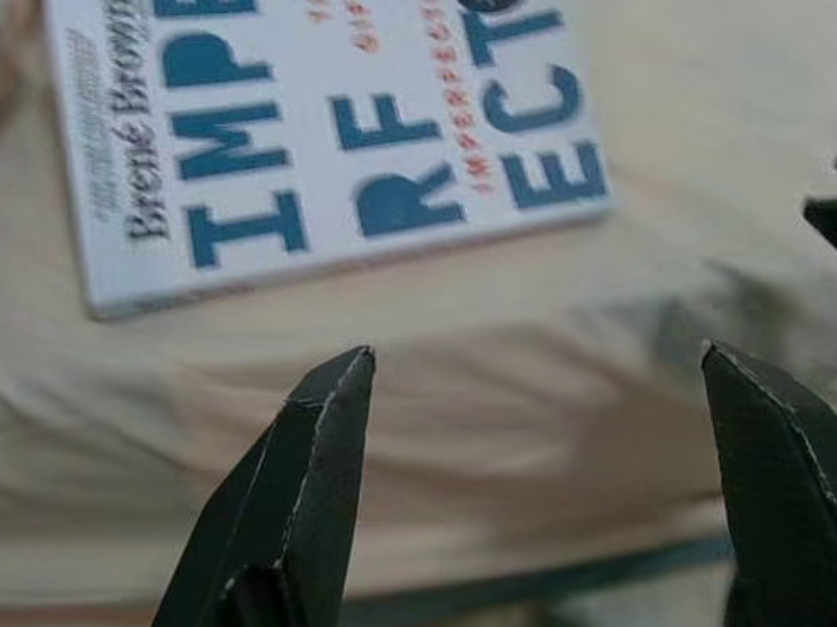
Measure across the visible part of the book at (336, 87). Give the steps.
True span ≈ 19.1 cm
Edge pixels: (61, 126), (575, 54)
Apparent span = √((575 − 61)² + (126 − 54)²) = 519 px
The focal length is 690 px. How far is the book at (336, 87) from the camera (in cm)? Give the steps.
Distance from the camera = focal length × true span / apparent span = 690 × 19.1 / 519 = 25.4 cm
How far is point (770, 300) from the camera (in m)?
0.26
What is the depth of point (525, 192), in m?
0.26
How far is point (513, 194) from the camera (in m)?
0.26
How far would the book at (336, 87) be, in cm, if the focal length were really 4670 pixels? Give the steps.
Distance from the camera = focal length × true span / apparent span = 4670 × 19.1 / 519 = 171.9 cm
